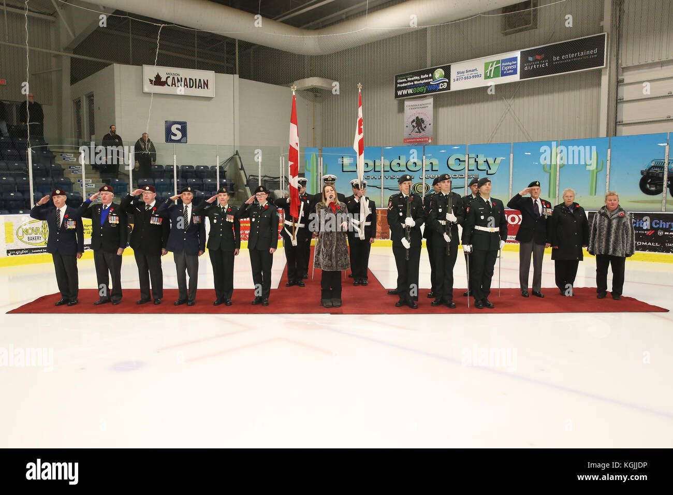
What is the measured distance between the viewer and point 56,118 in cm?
1483

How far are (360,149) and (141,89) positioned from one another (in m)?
10.9

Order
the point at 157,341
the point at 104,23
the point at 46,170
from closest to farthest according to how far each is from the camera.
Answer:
1. the point at 157,341
2. the point at 46,170
3. the point at 104,23

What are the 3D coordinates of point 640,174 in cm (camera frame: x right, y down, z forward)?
(731, -175, 1127)

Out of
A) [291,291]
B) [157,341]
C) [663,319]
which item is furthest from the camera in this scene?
[291,291]

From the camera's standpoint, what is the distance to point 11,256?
988 cm

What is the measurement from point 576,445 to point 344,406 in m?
1.45

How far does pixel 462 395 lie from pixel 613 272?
4.44 meters

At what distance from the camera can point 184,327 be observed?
5.34 meters

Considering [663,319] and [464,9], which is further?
[464,9]

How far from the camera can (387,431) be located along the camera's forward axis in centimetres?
290

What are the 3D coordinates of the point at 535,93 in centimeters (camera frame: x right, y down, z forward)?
(604, -468, 1426)

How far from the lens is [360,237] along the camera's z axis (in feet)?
22.6

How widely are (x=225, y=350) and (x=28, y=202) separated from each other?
28.0ft

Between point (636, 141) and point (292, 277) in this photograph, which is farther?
point (636, 141)

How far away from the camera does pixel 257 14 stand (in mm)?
15422

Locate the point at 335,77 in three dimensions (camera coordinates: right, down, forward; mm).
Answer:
(-31, -6797, 18797)

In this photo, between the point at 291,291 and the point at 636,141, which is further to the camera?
the point at 636,141

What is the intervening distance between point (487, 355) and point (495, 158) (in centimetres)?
1018

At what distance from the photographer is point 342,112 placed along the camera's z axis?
19.1 m

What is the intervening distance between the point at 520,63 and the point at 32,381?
14605mm

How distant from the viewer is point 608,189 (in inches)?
465

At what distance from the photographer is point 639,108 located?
12359mm
